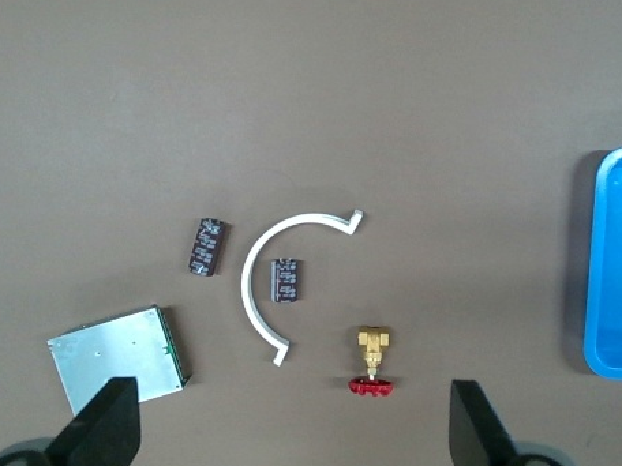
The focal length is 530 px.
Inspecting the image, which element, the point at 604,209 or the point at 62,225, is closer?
the point at 604,209

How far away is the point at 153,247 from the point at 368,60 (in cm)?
33.1

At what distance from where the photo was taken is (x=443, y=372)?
2.067 ft

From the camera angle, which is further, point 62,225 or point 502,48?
point 62,225

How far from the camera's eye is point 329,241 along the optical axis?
61.8 cm

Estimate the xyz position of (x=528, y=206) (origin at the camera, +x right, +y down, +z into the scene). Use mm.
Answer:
(253, -31, 604)

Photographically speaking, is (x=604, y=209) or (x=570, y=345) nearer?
(x=604, y=209)

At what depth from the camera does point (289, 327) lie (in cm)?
63.2

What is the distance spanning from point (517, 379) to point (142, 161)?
51.2cm

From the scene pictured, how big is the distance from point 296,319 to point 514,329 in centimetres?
25.8

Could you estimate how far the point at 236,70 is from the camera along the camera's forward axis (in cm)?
60.1

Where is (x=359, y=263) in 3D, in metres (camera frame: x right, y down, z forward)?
(0.057, 0.035, 0.620)

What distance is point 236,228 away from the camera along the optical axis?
2.038ft

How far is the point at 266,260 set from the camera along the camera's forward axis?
62.4cm

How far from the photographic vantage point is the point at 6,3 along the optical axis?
0.602 m

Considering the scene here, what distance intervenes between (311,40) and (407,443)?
0.489 meters

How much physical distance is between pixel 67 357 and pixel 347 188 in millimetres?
369

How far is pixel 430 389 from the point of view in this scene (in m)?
0.633

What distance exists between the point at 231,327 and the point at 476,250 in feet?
0.993

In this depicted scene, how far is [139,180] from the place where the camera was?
619mm

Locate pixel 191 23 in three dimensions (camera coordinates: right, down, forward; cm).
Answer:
(-13.6, -23.9, 59.6)
